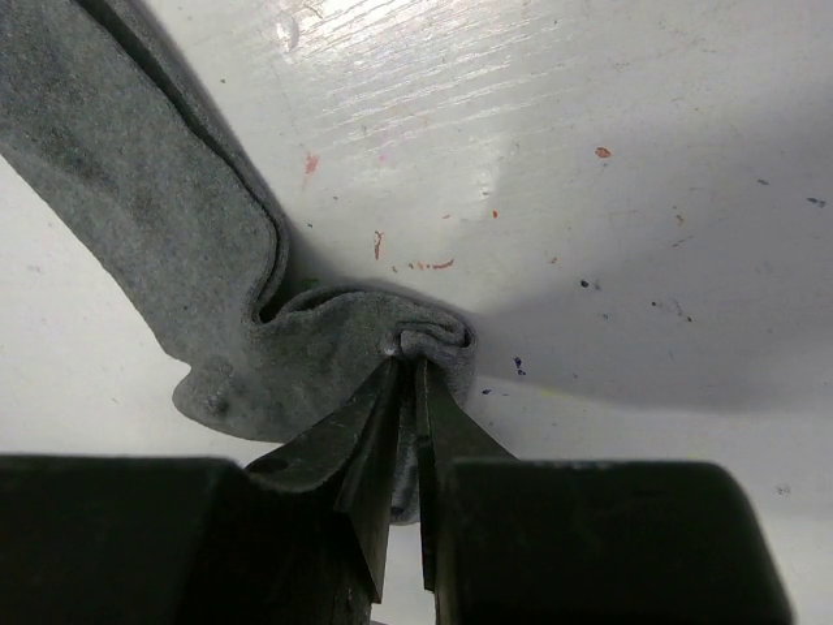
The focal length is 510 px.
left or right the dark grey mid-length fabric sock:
Left.
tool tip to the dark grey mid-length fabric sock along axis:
0.054m.
